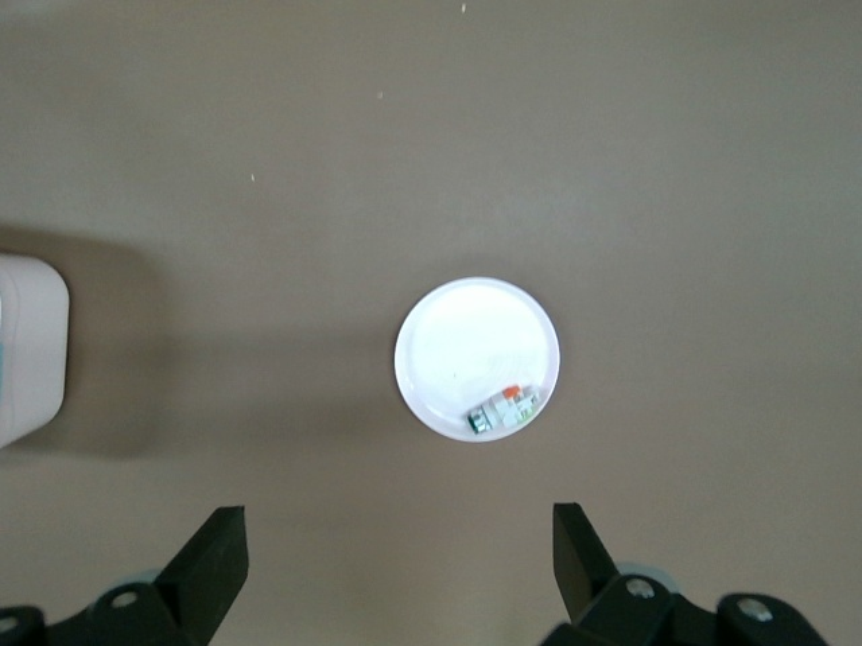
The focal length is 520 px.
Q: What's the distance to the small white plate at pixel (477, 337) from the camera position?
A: Roughly 23.4 inches.
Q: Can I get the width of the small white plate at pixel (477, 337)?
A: Roughly 7.2 inches.
